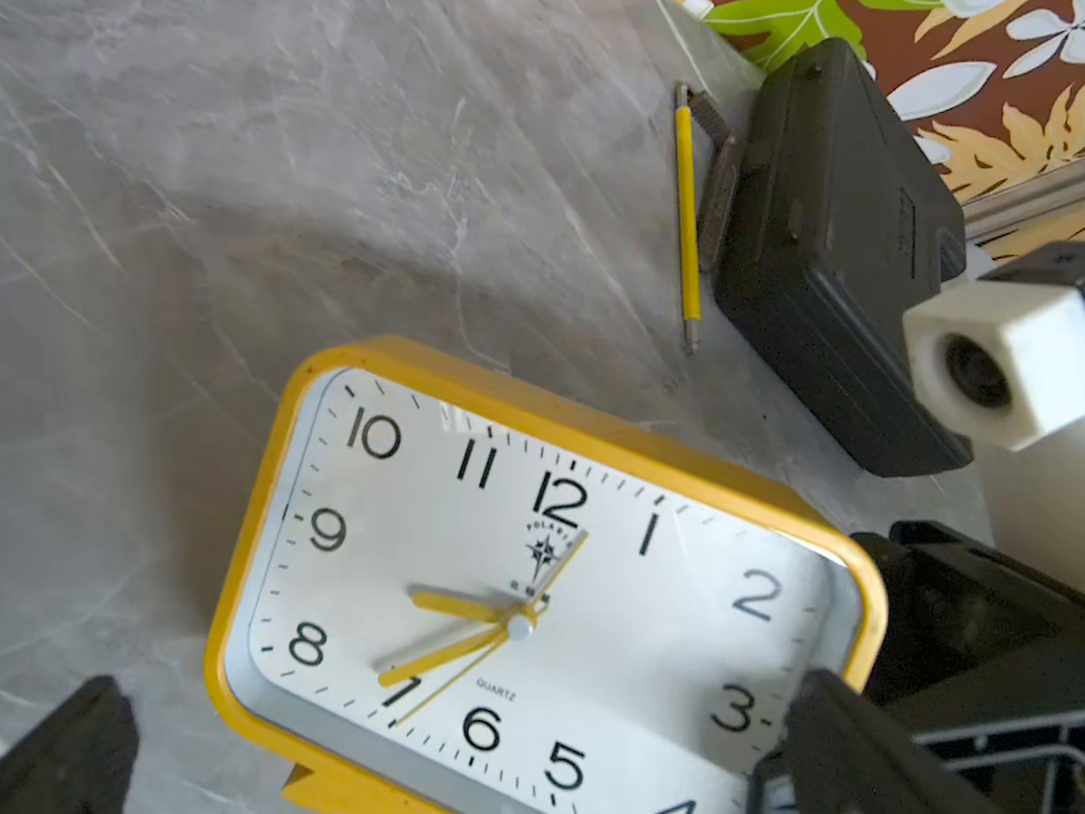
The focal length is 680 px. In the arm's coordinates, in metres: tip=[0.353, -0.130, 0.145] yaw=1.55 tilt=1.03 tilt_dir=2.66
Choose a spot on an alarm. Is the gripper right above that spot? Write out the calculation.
Alarm: at (532, 609)
Going straight down, the gripper lands at: (236, 689)
Error right in the picture ≈ 0.052 m
Error up in the picture ≈ 0.016 m
Picture right, in the arm's axes = (cos(yaw), sin(yaw)) = (cos(1.55), sin(1.55)) = (0.021, 1.000)
Picture up, in the arm's axes = (-sin(yaw), cos(yaw)) = (-1.000, 0.021)
Move = error right × picture right + error up × picture up = 0.052 × (0.021, 1.000) + 0.016 × (-1.000, 0.021) = (-0.015, 0.052) m
New position = tip + move = (0.353, -0.130) + (-0.015, 0.052) = (0.338, -0.078) m
Length of the move = √((-0.015)² + 0.052²) = 0.054 m
Lined up (within 0.02 m)? 0.054 ≥ 0.02, so no
